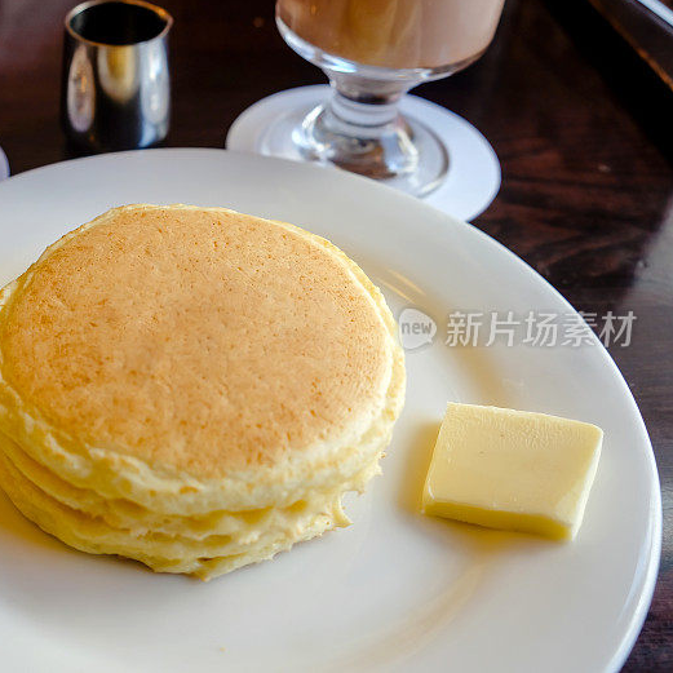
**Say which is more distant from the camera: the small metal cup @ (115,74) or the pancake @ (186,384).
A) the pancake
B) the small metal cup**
B) the small metal cup

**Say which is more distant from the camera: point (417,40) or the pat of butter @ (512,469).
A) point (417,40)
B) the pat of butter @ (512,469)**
A) point (417,40)

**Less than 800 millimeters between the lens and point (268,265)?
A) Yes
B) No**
A) Yes

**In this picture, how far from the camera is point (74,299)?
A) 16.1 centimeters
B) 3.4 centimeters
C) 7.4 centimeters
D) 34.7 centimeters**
D) 34.7 centimeters

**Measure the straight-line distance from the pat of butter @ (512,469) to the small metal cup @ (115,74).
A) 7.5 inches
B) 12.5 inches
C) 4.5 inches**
A) 7.5 inches

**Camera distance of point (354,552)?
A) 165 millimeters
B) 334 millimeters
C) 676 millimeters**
B) 334 millimeters

